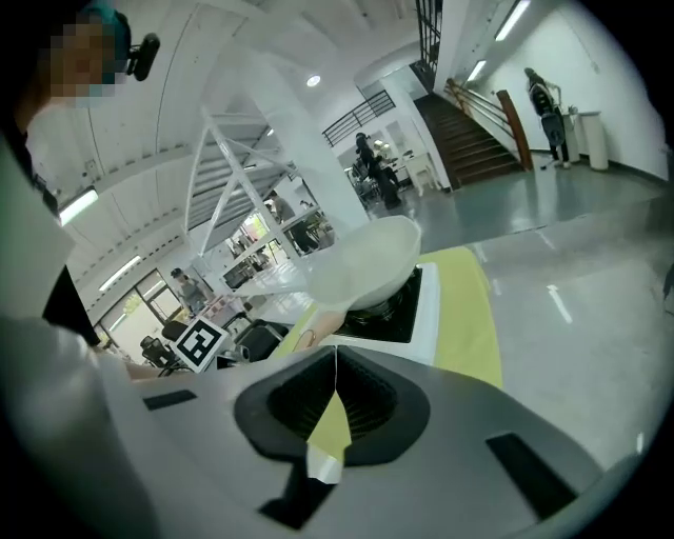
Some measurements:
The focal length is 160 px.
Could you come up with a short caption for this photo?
Robot gripper facing a pale pan
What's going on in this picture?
A gripper points toward a pale pan on a black-and-white cooktop in a large, bright indoor space where several people are standing in the background.
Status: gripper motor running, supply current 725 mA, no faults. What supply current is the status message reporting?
725 mA
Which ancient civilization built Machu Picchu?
The Inca
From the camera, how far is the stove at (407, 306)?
Approx. 31.3 cm
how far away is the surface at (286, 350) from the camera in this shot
Approx. 53.1 cm
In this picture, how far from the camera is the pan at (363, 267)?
Approx. 47.2 cm
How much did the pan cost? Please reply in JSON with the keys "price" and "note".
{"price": null, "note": "The photo doesn't show what the pan cost."}
